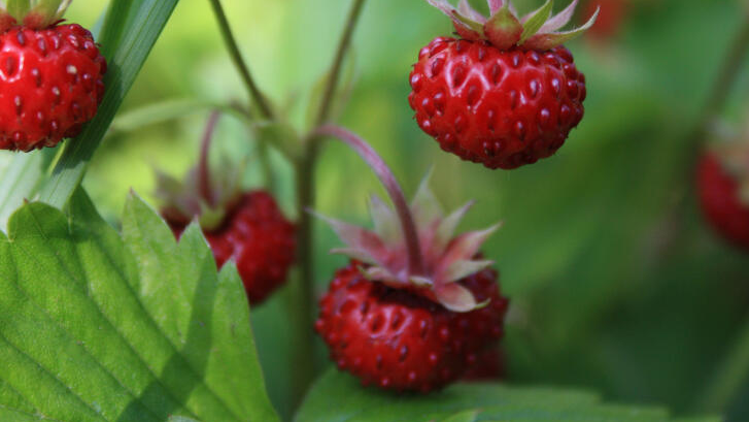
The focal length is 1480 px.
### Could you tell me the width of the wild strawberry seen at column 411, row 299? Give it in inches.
about 0.5 in

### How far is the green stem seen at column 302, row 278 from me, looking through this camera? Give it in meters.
about 0.111 m

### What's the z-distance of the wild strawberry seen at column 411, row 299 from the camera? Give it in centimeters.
about 9.6 cm

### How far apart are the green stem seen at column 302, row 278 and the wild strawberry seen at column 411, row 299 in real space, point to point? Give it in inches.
about 0.6 in

